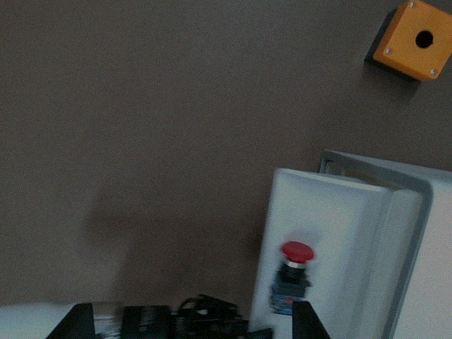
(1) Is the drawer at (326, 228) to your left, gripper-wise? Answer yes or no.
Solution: no
